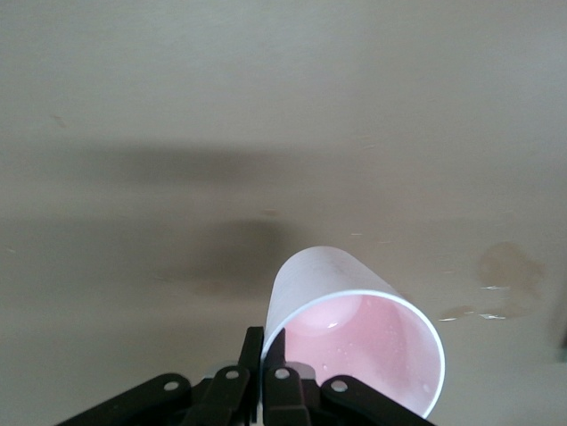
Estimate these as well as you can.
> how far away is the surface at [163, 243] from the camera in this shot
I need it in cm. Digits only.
30.8
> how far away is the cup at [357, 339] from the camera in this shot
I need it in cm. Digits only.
20.0
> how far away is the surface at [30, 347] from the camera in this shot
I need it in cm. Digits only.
31.7
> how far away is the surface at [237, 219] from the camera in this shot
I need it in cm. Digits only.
31.3
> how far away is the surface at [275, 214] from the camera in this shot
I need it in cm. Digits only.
31.9
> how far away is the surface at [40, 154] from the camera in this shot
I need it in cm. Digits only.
26.6
